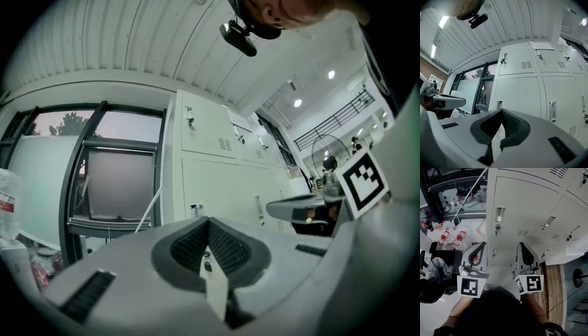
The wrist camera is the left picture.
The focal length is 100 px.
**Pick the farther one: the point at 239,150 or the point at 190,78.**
point at 190,78

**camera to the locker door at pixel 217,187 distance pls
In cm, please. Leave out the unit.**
33.4

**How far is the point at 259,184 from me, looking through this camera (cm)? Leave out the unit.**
46.5

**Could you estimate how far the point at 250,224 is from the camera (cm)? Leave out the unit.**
33.6

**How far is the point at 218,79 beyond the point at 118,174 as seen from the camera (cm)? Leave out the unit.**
45.7

